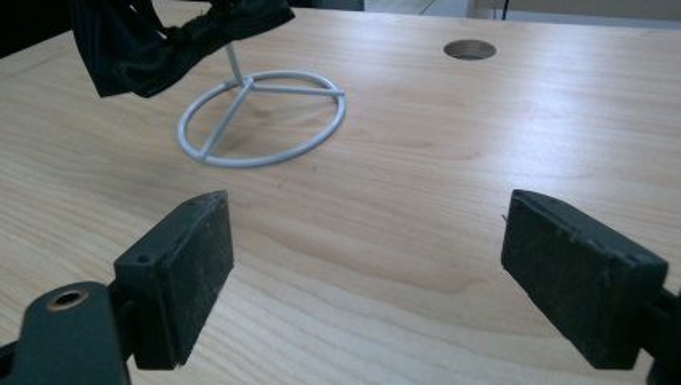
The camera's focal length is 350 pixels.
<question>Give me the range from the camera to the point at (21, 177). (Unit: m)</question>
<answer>0.259 m</answer>
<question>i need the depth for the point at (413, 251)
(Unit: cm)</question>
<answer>18.3 cm</answer>
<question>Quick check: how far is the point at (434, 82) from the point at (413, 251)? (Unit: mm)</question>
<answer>180 mm</answer>
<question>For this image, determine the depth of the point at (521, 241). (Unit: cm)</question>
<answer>8.9 cm</answer>
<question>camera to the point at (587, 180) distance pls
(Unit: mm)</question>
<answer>207 mm</answer>
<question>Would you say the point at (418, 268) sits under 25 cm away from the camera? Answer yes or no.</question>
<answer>Yes</answer>
